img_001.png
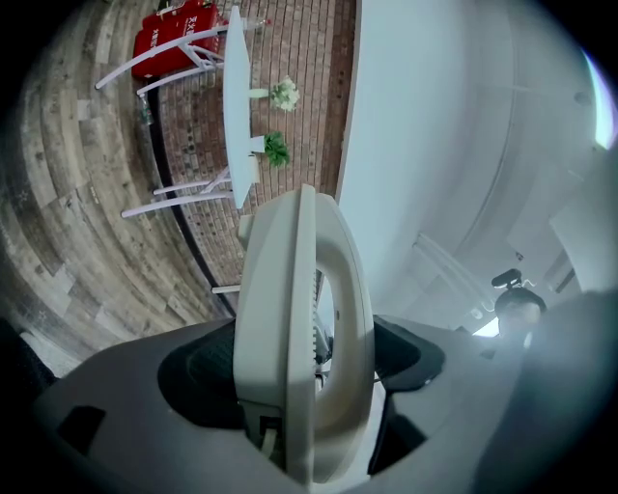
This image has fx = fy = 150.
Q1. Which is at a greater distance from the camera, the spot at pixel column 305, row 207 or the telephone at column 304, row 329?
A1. The spot at pixel column 305, row 207

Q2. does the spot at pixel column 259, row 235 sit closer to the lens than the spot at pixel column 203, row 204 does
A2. Yes

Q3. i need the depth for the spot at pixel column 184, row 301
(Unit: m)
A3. Approx. 1.014 m

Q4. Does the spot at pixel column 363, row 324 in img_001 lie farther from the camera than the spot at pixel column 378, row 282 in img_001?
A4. No

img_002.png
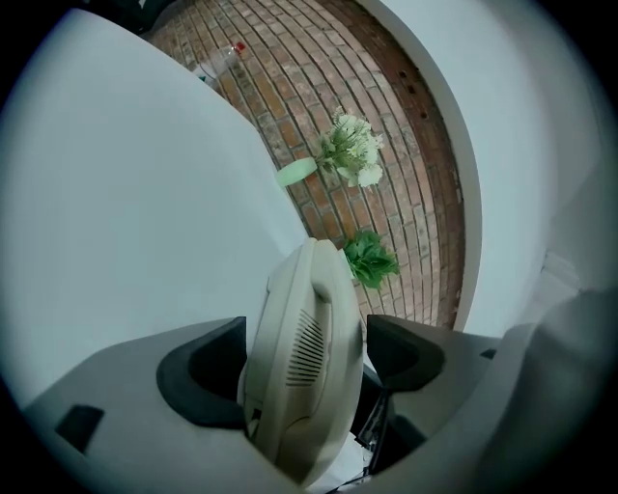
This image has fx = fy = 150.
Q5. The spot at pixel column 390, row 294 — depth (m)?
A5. Approx. 0.655 m

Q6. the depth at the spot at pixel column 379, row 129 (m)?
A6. Approx. 0.413 m

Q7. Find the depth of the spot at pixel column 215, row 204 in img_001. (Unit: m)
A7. Approx. 1.057 m

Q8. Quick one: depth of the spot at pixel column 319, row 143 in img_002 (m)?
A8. Approx. 0.337 m

